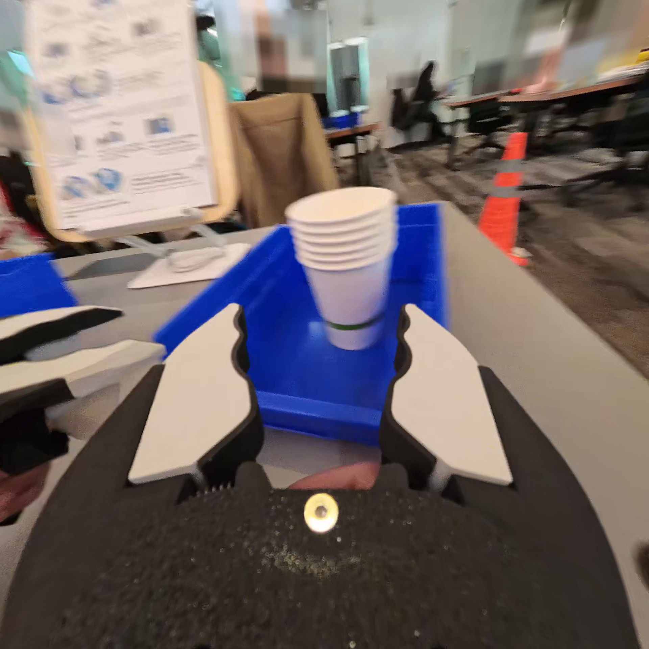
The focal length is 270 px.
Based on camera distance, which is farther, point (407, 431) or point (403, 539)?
point (407, 431)

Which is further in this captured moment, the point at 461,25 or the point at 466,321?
the point at 461,25

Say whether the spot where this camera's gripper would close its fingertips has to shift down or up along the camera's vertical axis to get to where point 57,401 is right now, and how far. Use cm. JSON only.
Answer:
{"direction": "down", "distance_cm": 5.1}

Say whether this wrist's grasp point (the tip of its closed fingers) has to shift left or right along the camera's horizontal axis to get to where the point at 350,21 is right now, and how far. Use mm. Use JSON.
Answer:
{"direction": "right", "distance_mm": 450}

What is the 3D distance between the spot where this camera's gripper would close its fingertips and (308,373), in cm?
16.1

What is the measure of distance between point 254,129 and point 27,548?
76.51 inches

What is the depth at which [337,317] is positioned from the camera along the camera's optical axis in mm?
275

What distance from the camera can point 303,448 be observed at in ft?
0.749

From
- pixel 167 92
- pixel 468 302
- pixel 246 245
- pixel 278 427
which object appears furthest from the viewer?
pixel 246 245

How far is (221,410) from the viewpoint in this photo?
0.072 m

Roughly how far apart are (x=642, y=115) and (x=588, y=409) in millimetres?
2746

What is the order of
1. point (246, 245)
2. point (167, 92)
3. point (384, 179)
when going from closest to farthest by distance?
point (167, 92), point (246, 245), point (384, 179)

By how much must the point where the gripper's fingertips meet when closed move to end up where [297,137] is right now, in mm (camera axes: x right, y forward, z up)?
(-158, 1447, 1081)

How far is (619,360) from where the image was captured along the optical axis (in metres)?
0.243

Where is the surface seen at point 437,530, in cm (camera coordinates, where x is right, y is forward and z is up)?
(2.0, 4.7, -3.6)

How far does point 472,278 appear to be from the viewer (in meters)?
0.382

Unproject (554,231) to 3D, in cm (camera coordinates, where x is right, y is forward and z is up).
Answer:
(162.8, 193.0, 65.8)

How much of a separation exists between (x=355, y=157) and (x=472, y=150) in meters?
3.222

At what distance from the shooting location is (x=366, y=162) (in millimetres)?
2266

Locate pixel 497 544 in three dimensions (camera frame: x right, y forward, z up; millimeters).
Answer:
(29, 45, -37)

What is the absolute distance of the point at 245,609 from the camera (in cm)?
3.9

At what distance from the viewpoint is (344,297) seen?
0.254 metres

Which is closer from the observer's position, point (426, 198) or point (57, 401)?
point (57, 401)

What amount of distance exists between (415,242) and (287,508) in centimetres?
38.8

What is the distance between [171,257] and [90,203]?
18.9cm

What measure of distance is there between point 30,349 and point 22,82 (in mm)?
7417

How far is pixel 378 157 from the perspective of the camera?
214.8 cm
